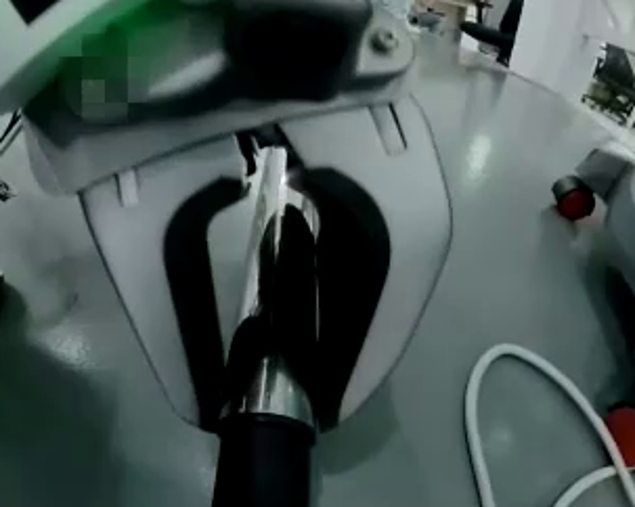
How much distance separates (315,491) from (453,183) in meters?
0.38

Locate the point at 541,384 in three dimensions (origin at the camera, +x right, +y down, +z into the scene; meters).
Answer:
(0.164, 0.078, 0.197)

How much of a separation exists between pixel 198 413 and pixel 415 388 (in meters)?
0.14

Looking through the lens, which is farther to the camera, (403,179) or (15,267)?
(15,267)

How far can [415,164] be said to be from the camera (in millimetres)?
92

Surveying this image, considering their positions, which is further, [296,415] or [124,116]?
[296,415]

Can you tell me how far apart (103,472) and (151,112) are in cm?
18.6

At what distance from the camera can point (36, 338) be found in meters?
0.20

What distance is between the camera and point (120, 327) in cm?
21.0

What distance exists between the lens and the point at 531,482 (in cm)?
14.3

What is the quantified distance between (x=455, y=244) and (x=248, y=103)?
0.27 meters

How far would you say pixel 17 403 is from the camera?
151 millimetres

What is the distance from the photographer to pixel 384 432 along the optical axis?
16.3cm

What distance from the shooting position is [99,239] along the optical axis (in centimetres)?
8.3

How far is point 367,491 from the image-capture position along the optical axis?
0.14m

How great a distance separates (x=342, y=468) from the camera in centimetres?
14.4

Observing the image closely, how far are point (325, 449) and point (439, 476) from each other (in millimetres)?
68

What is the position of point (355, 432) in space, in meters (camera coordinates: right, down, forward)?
(0.025, 0.099, 0.162)

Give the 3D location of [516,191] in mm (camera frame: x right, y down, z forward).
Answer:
(252, -92, 407)

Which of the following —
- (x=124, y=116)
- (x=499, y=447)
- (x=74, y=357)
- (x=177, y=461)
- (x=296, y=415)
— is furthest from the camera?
(x=74, y=357)

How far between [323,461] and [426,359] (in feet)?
0.33

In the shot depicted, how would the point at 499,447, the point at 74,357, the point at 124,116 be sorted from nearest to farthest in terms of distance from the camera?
the point at 124,116
the point at 499,447
the point at 74,357

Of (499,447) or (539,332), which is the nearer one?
(499,447)
